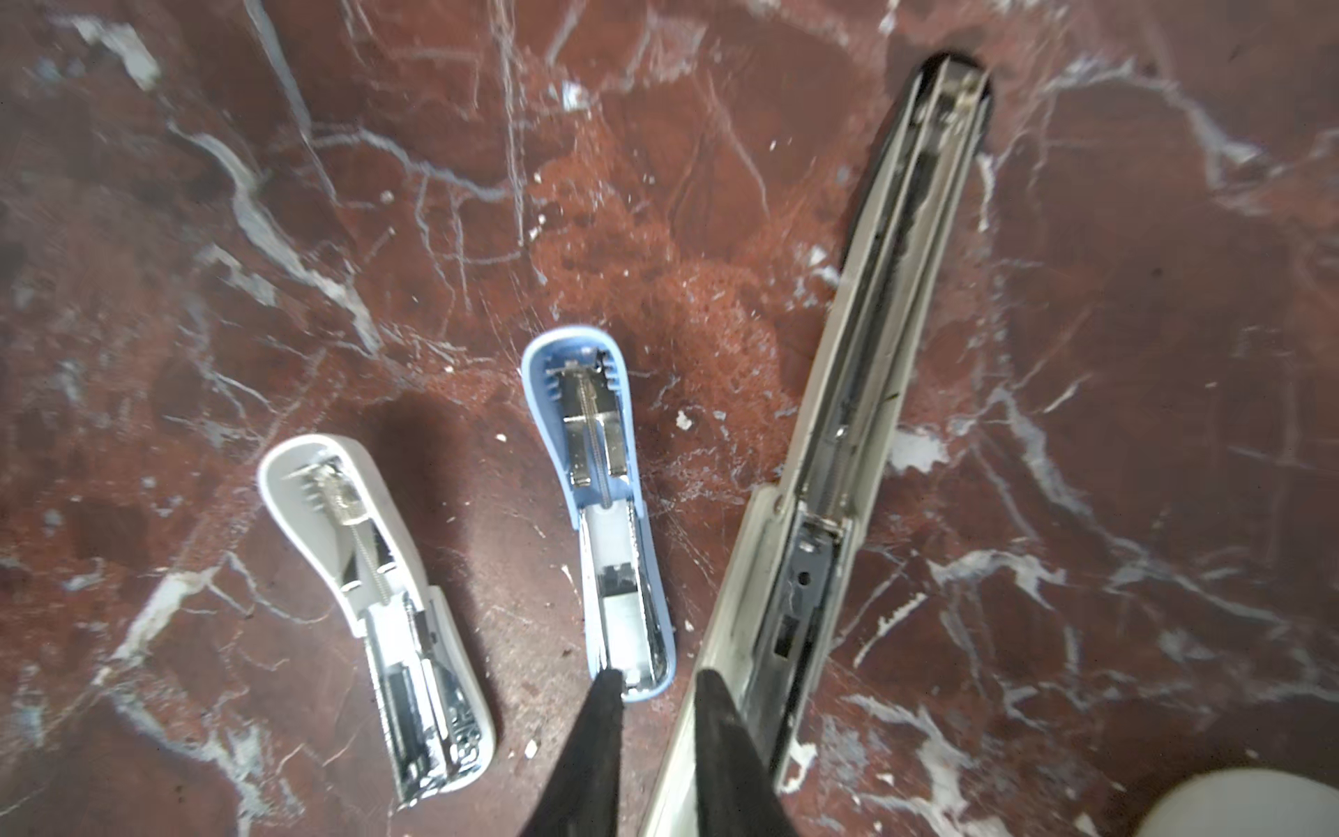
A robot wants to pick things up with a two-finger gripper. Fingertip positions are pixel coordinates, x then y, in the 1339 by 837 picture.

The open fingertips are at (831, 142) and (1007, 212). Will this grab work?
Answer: No

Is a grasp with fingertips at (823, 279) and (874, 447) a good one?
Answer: No

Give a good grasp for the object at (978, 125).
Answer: [[773, 363], [909, 417]]

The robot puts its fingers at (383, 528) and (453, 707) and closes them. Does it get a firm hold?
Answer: No

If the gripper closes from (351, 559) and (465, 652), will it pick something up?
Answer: No

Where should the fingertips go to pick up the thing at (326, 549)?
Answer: [[345, 639], [473, 579]]

